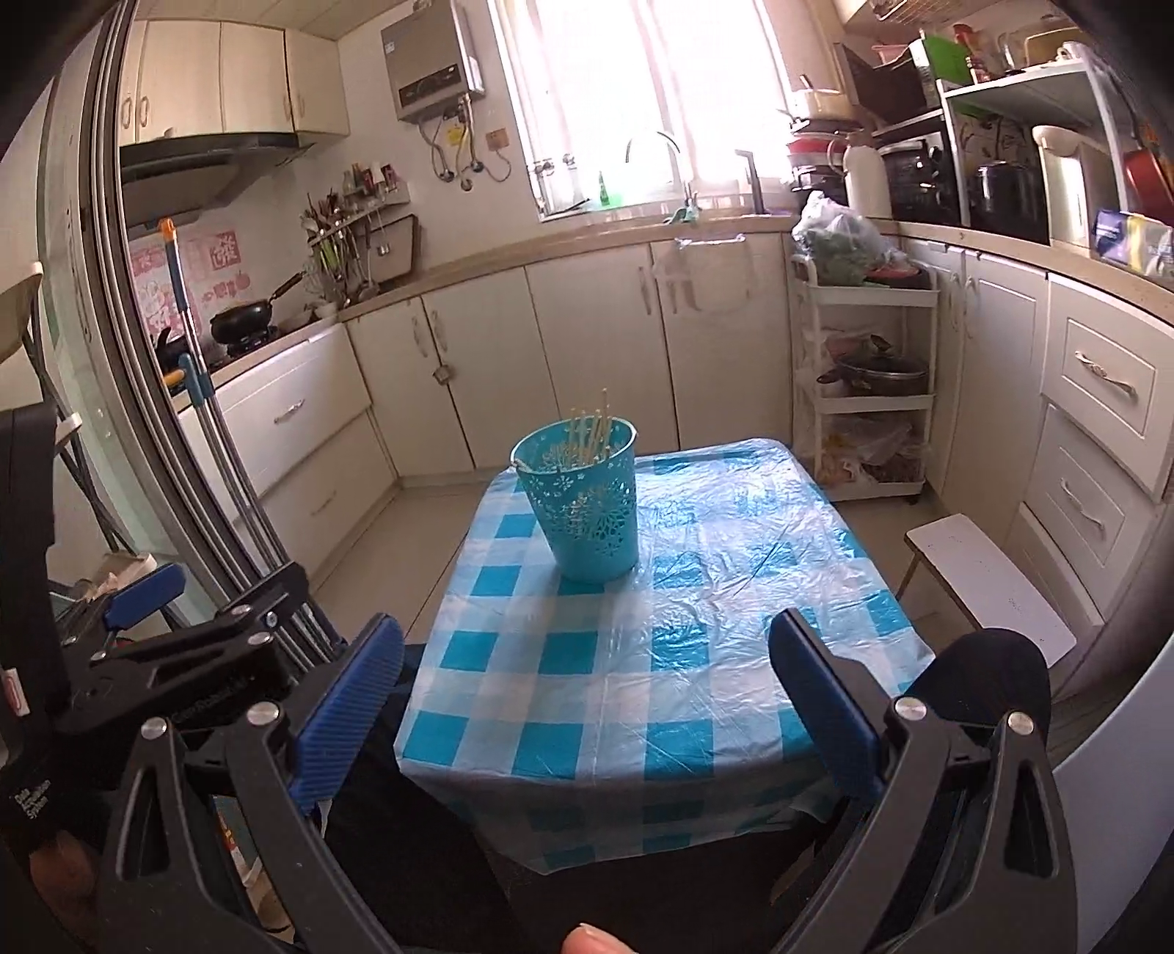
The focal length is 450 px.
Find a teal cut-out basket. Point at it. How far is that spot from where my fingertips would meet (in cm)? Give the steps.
Where the fingertips would meet: at (590, 616), depth ≈ 12.9 cm
Teal cut-out basket: at (585, 508), depth ≈ 45.3 cm
Forward = object depth − fingertip depth = 45.3 − 12.9 = 32.4 cm
Right of the fingertips ≈ -0.2 cm
Down from the fingertips ≈ -2.0 cm
Straight-line distance = √(forward² + right² + down²) = √(32.4² + (-0.2)² + (-2.0)²) = 32.5 cm
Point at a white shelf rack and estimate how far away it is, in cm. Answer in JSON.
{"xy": [919, 303], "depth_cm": 79.3}
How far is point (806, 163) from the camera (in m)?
1.057
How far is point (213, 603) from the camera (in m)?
0.430
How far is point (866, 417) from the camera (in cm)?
106.6
